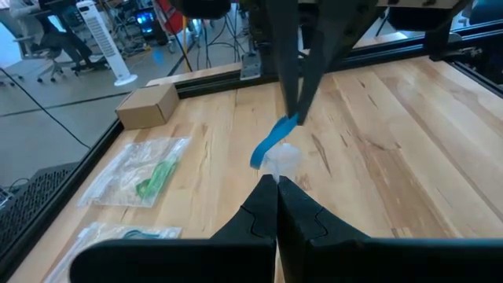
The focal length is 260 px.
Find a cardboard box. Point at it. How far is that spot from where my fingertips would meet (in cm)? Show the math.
Where the fingertips would meet: at (277, 188), depth: about 11.0 cm
Cardboard box: at (147, 107), depth: about 54.6 cm
Ahead = object depth - fingertip depth = 54.6 - 11.0 = 43.6 cm
Right of the fingertips: about -23.8 cm
Down from the fingertips: about -9.8 cm
Total distance = sqrt(ahead^2 + right^2 + down^2) = sqrt(43.6^2 + (-23.8)^2 + (-9.8)^2) = 50.6 cm
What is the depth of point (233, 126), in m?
0.505
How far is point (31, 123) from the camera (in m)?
2.775
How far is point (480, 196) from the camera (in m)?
0.281
